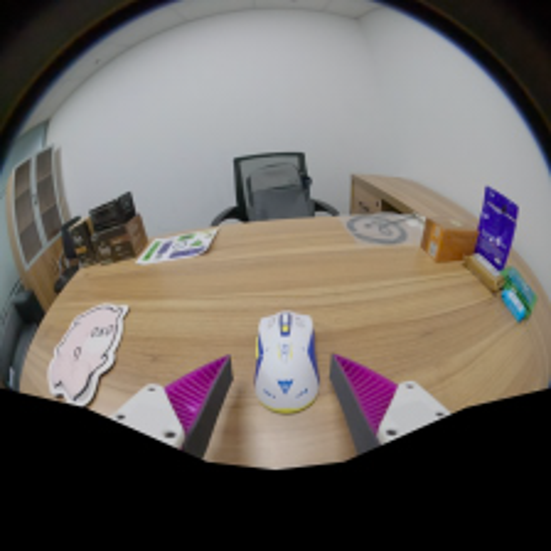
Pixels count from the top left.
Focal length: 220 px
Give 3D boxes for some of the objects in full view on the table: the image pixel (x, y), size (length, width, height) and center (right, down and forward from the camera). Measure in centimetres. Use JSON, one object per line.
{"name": "white computer mouse", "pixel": [286, 380], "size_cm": [10.7, 6.2, 3.2], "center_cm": [1.2, 8.8, 20.9]}

